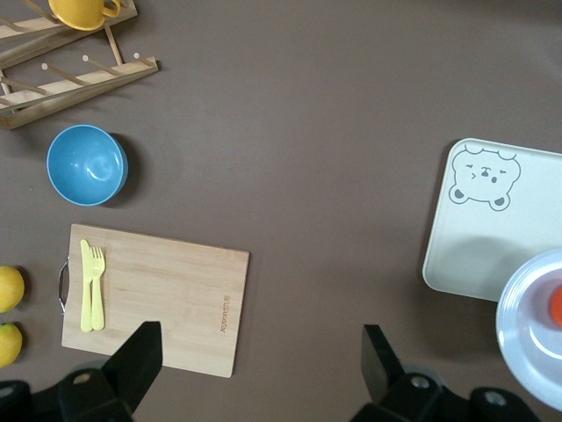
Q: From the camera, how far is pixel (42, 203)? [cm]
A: 63.2 cm.
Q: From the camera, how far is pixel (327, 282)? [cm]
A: 61.2 cm.
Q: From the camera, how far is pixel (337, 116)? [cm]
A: 58.6 cm.
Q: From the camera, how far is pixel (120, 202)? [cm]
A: 62.2 cm.
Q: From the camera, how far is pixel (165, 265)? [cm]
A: 61.4 cm.
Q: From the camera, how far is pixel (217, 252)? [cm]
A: 60.6 cm.
